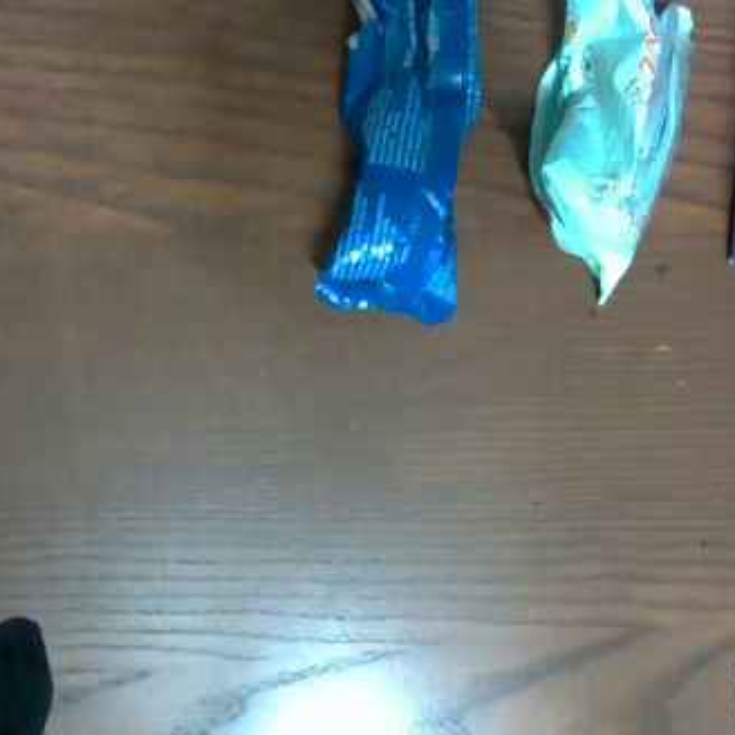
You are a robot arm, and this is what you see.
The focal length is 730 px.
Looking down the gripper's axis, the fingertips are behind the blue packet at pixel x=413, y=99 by 22.6 centimetres.
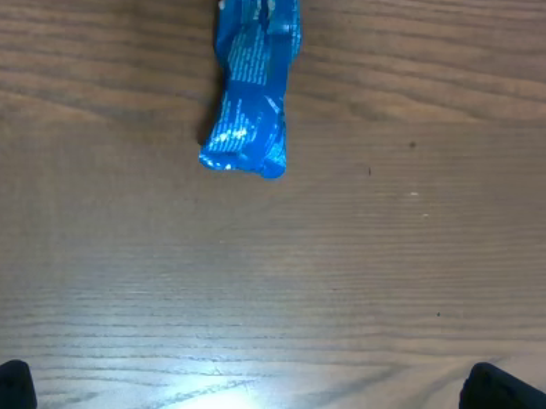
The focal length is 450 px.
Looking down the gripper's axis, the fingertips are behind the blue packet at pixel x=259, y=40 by 22.9 centimetres.
